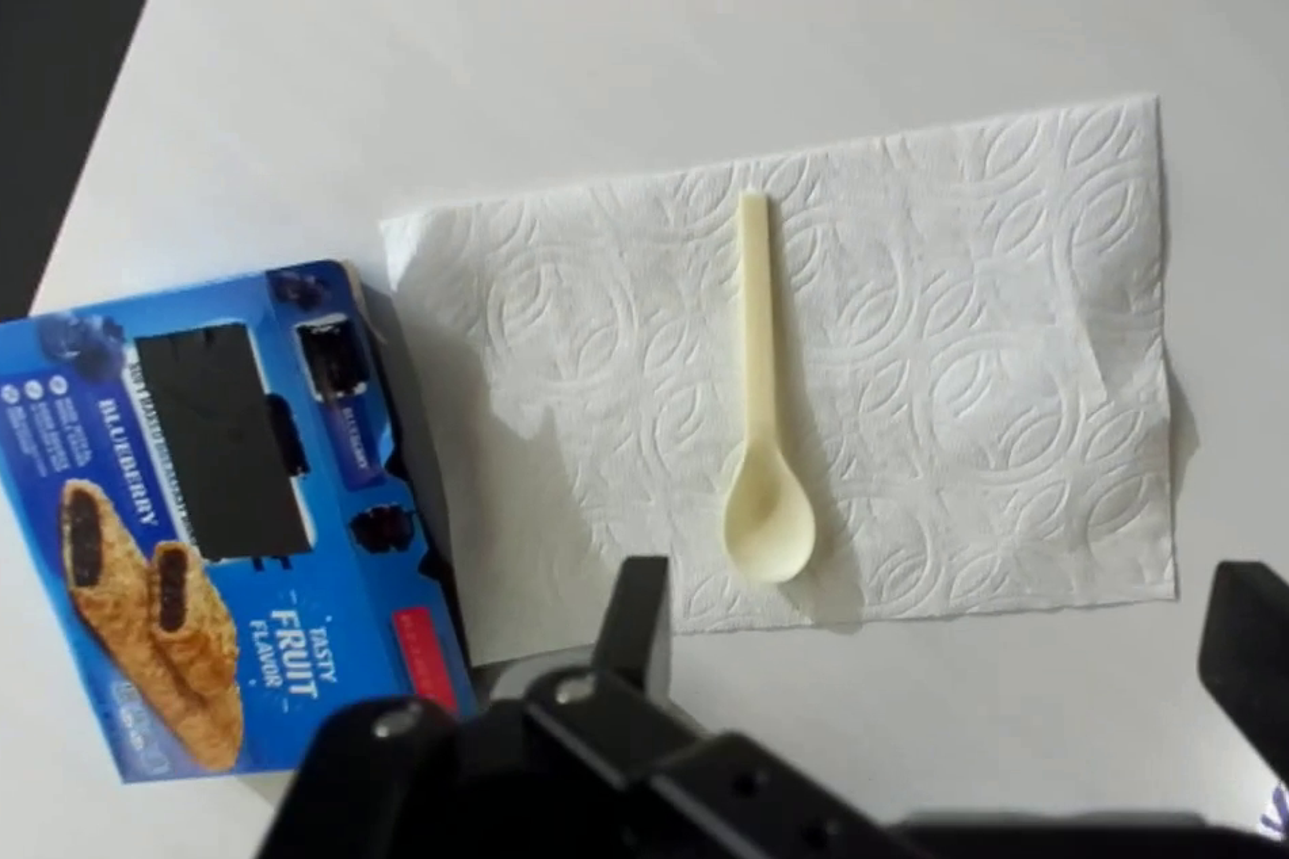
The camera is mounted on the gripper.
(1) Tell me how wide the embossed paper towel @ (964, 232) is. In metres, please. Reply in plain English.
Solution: Edge to edge, the embossed paper towel @ (964, 232) spans 0.177 m.
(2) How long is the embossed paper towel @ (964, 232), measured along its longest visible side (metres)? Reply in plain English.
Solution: Measured end to end, the embossed paper towel @ (964, 232) is approximately 0.273 m.
